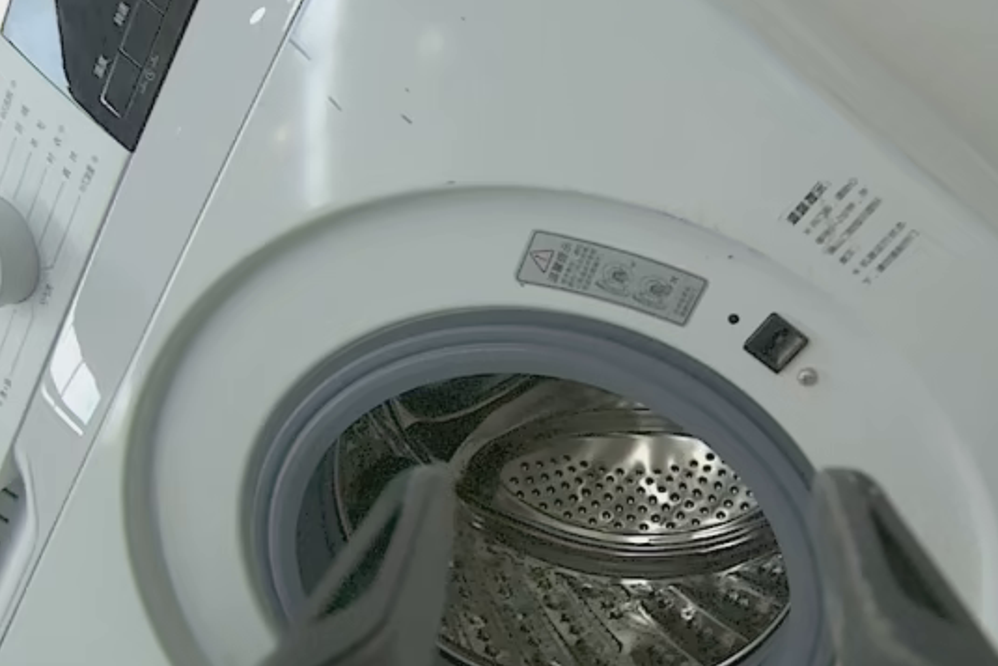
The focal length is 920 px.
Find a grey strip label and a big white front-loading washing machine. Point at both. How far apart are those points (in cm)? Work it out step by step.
Grey strip label: pixel (569, 263), depth ≈ 42.1 cm
Big white front-loading washing machine: pixel (437, 204), depth ≈ 40.9 cm
Difference across the image ≈ 6.3 cm
Depth difference = 42.1 − 40.9 = 1.2 cm
Total distance = √(difference across the image² + depth difference²) = √(6.3² + 1.2²) = 6.4 cm
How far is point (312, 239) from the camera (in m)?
0.424
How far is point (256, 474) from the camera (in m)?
0.511
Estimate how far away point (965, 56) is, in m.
0.864
